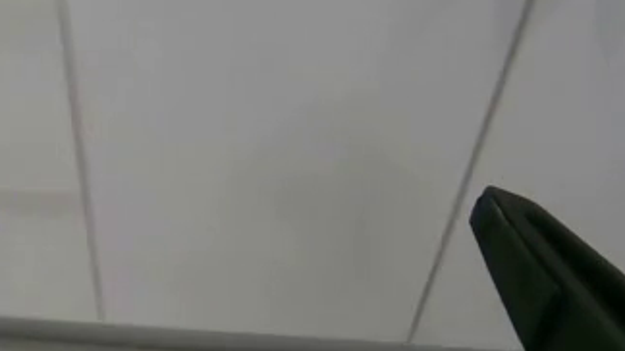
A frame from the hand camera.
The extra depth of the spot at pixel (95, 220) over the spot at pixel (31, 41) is 115 millimetres.
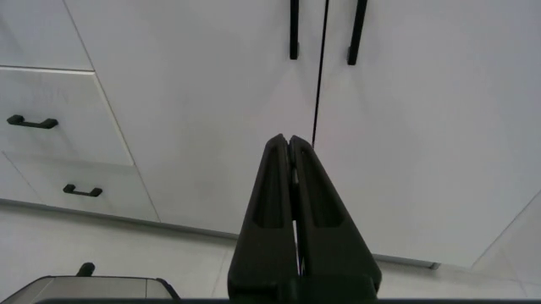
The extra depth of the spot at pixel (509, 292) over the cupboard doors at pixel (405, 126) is 245 millimetres.
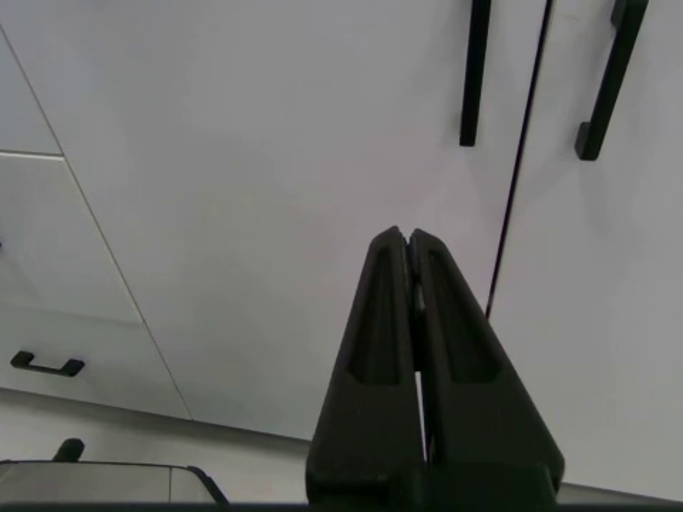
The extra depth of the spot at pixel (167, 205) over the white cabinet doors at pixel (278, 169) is 56 millimetres.
